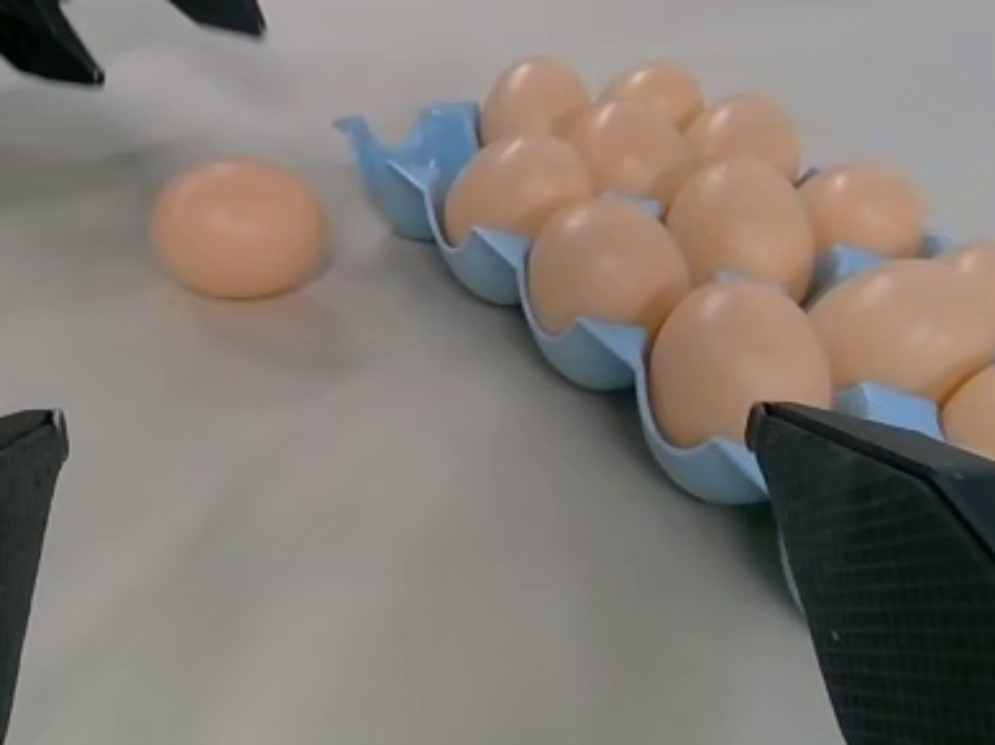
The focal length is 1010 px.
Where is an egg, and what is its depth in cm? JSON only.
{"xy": [241, 226], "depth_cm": 28.1}
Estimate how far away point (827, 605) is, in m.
0.090
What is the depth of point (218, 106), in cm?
41.8
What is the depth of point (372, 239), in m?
0.341
